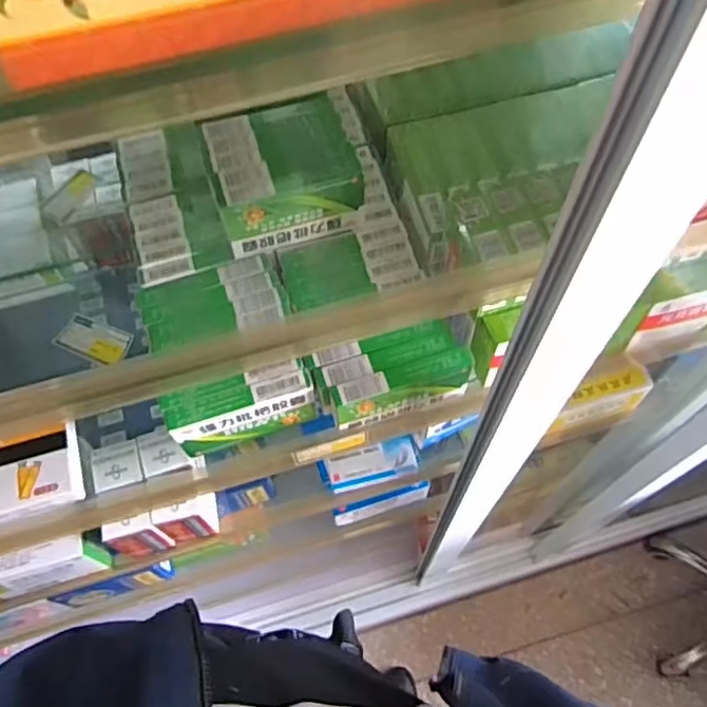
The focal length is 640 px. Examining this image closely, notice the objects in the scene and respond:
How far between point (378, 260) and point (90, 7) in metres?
0.403

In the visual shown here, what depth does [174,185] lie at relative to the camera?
0.638m

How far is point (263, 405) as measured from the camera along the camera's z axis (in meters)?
0.538

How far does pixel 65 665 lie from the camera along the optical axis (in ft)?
0.810

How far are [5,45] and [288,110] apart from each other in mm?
392

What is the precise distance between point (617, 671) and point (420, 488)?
0.820 metres

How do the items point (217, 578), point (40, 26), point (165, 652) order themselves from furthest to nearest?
point (217, 578), point (165, 652), point (40, 26)

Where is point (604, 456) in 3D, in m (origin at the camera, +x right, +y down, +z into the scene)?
(0.422, 0.173, 1.056)

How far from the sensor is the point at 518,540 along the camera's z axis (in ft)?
4.438

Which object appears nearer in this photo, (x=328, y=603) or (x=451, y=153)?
(x=451, y=153)

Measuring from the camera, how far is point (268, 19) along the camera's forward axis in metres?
0.220

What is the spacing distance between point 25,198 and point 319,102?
50.3cm

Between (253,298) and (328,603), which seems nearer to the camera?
(253,298)

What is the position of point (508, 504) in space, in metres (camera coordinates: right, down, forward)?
(0.298, 0.292, 1.208)

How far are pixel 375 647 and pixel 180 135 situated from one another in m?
1.148

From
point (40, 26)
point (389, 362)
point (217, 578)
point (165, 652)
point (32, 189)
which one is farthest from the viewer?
point (217, 578)

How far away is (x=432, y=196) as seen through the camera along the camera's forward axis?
1.961 ft

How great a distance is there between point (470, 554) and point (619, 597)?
38.4cm

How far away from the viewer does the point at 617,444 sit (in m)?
1.031

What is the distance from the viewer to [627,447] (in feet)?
3.360

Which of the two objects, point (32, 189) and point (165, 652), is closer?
point (165, 652)

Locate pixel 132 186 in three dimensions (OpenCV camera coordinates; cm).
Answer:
(-21.7, -16.4, 63.7)

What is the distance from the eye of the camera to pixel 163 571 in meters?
0.884
